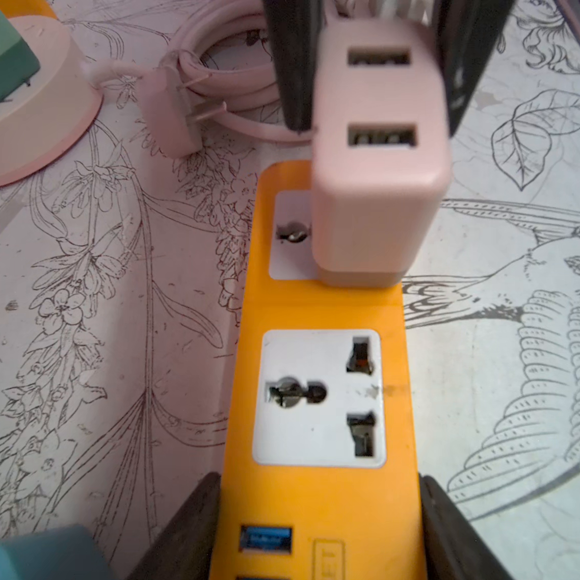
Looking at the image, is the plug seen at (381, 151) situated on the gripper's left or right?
right
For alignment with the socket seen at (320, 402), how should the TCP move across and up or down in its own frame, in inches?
left by 0.0 in; up by 1.0 in
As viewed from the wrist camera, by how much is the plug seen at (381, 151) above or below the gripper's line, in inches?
up by 3.2 in
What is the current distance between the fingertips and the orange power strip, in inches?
0.8 in
